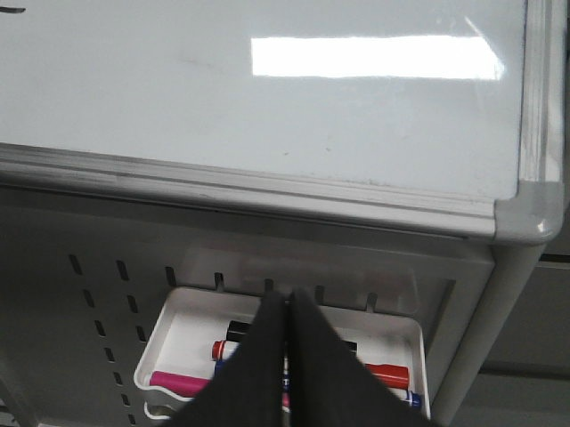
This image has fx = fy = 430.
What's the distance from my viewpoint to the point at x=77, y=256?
Roughly 33.8 centimeters from the viewpoint.

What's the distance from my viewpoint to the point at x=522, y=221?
Roughly 22.7 centimeters from the viewpoint.

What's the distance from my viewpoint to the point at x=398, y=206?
Roughly 23.0 centimeters from the viewpoint.

